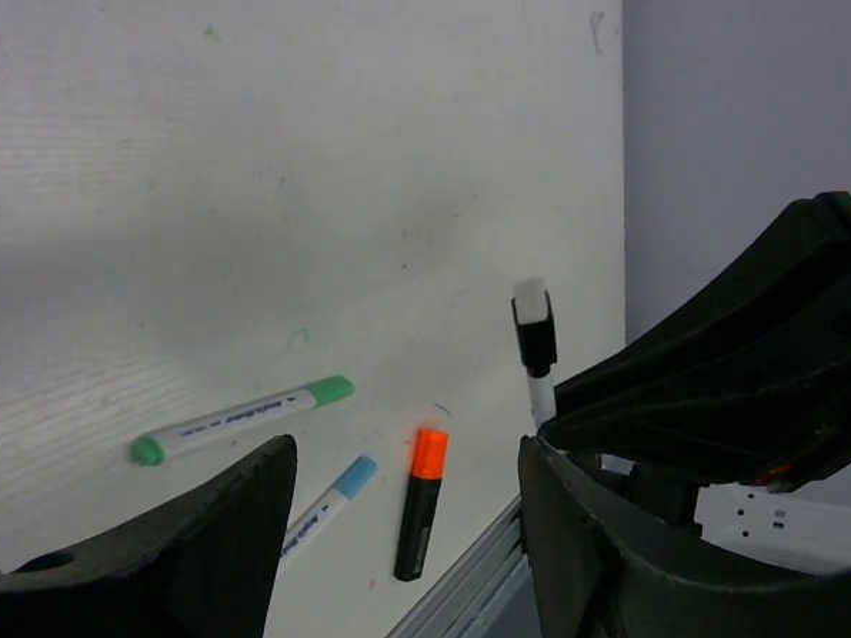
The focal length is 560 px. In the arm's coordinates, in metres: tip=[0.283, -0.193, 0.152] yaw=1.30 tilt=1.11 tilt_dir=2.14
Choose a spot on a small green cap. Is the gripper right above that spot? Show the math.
Small green cap: at (331, 388)
Going straight down, the gripper lands at: (142, 380)
Offset right in the image ≈ 0.102 m
Offset up in the image ≈ -0.018 m
Image right, in the arm's axes = (cos(yaw), sin(yaw)) = (cos(1.30), sin(1.30)) = (0.267, 0.964)
Image up, in the arm's axes = (-sin(yaw), cos(yaw)) = (-0.964, 0.267)
Move = offset right · image right + offset up · image up = 0.102 · (0.267, 0.964) + (-0.018) · (-0.964, 0.267) = (0.045, 0.094) m
Goal = tip + move = (0.283, -0.193) + (0.045, 0.094) = (0.328, -0.099) m
Distance to move = √(0.045² + 0.094²) = 0.104 m
Lined up (within 0.02 m)? 0.104 ≥ 0.02, so no
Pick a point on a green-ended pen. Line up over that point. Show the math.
Green-ended pen: at (180, 438)
Going straight down, the gripper lands at: (142, 380)
Offset right in the image ≈ 0.012 m
Offset up in the image ≈ -0.027 m
Image right, in the arm's axes = (cos(yaw), sin(yaw)) = (cos(1.30), sin(1.30)) = (0.267, 0.964)
Image up, in the arm's axes = (-sin(yaw), cos(yaw)) = (-0.964, 0.267)
Move = offset right · image right + offset up · image up = 0.012 · (0.267, 0.964) + (-0.027) · (-0.964, 0.267) = (0.029, 0.004) m
Goal = tip + move = (0.283, -0.193) + (0.029, 0.004) = (0.312, -0.189) m
Distance to move = √(0.029² + 0.004²) = 0.029 m
Lined up before the move (within 0.02 m)? 0.029 ≥ 0.02, so no
